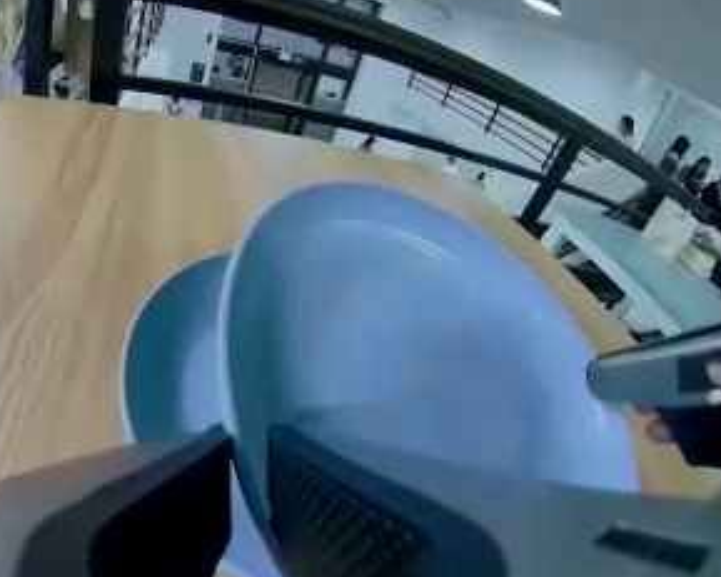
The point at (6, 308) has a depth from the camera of 186 millimeters.
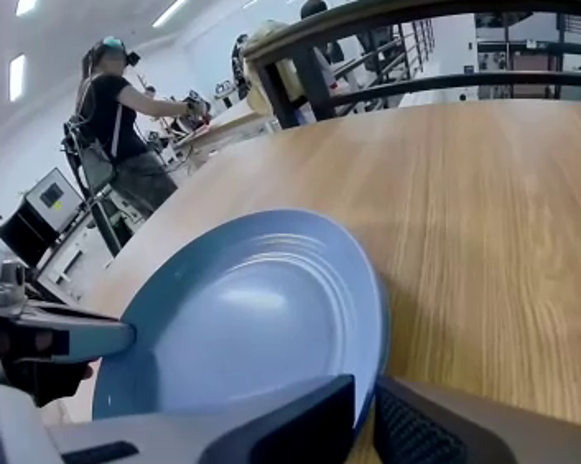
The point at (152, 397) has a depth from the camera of 181 millimeters.
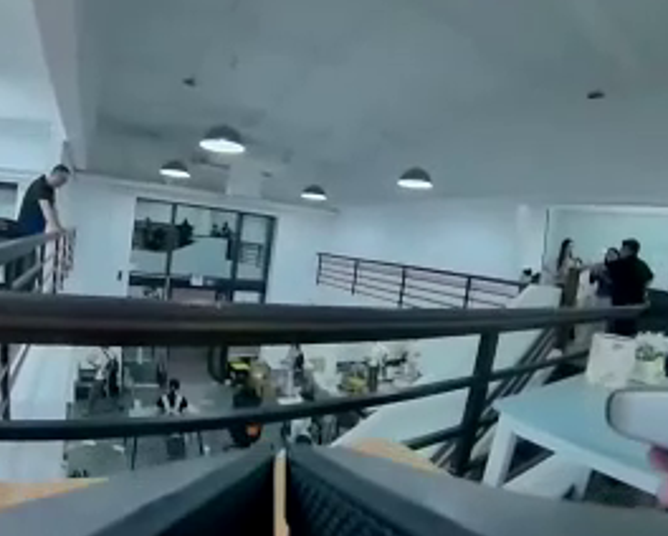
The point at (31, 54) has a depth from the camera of 3127 millimeters.
